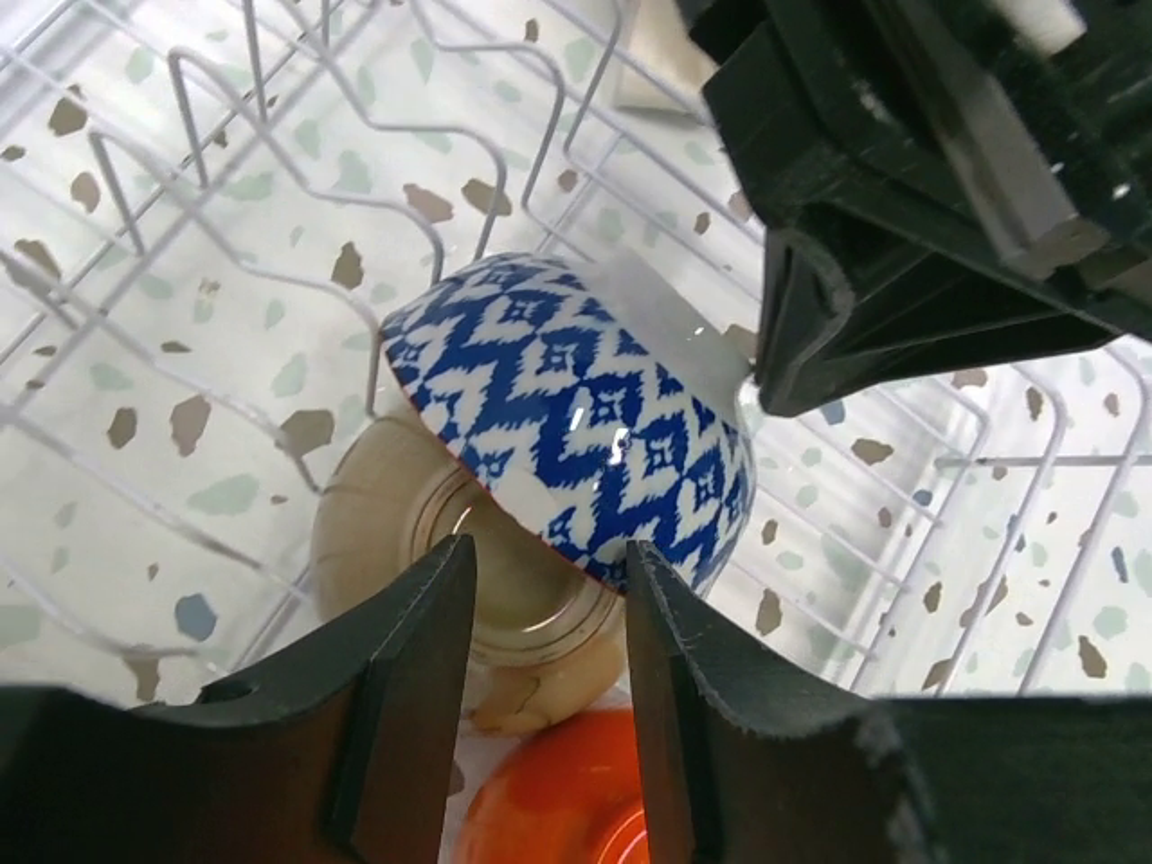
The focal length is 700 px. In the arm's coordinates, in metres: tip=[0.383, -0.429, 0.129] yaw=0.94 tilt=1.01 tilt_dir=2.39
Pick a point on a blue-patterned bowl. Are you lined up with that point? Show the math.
Blue-patterned bowl: at (576, 414)
Spot straight below the gripper: (548, 553)
Offset right in the picture ~ 0.005 m
Offset up in the picture ~ 0.029 m
Picture right, in the arm's axes = (cos(yaw), sin(yaw)) = (cos(0.94), sin(0.94)) = (0.590, 0.808)
Picture up, in the arm's axes = (-sin(yaw), cos(yaw)) = (-0.808, 0.590)
Move = offset right * picture right + offset up * picture up = 0.005 * (0.590, 0.808) + 0.029 * (-0.808, 0.590) = (-0.020, 0.021) m
New position = tip + move = (0.383, -0.429) + (-0.020, 0.021) = (0.363, -0.408) m
Length of the move = sqrt((-0.020)**2 + 0.021**2) = 0.029 m
Lined up (within 0.02 m)? 0.029 >= 0.02, so no
